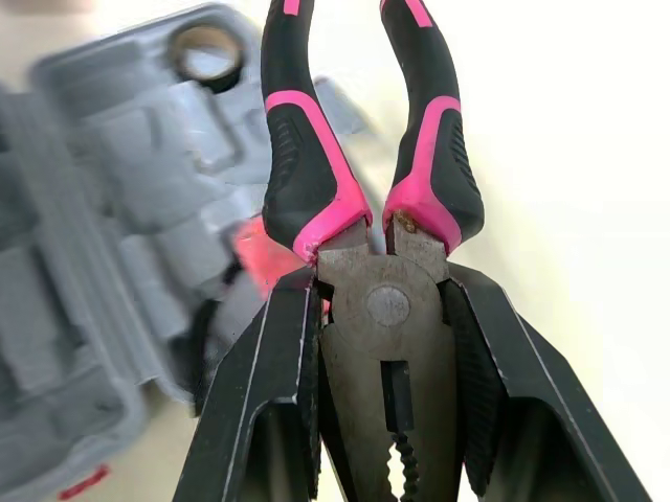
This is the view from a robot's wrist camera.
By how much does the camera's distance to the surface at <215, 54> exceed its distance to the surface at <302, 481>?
Subtracting the depth of the surface at <302, 481> from that of the surface at <215, 54> gives 17.6 centimeters.
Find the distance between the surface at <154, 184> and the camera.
The distance between the lens and the surface at <154, 184> is 21.3 centimeters.
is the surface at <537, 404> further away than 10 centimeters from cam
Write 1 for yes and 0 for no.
0
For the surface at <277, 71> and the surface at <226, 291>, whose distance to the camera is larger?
Of the pair the surface at <277, 71> and the surface at <226, 291>, the one farther out is the surface at <226, 291>.
